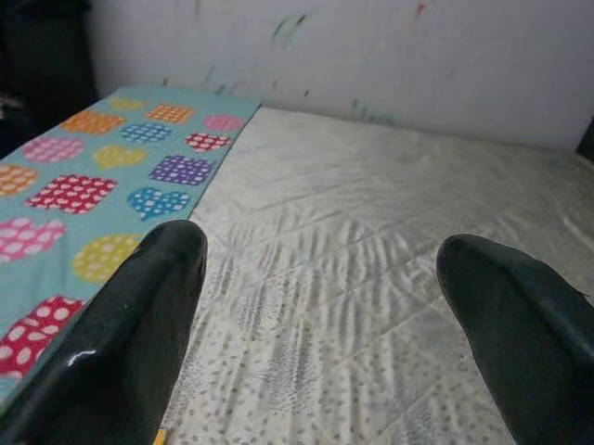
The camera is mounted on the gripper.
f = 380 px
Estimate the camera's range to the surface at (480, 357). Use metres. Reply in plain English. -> The z-distance from the camera to the surface at (480, 357) is 0.084 metres.
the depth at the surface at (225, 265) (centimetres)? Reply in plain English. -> From the viewpoint of this photo, the surface at (225, 265) is 65.5 centimetres away.
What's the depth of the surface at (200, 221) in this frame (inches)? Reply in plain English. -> The surface at (200, 221) sits 29.5 inches from the camera.
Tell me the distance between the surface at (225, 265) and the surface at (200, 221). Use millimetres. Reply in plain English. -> From the surface at (225, 265) to the surface at (200, 221) it is 140 millimetres.
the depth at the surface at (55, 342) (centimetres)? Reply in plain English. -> The surface at (55, 342) appears at a camera distance of 5.8 centimetres.
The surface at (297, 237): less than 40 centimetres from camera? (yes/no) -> no
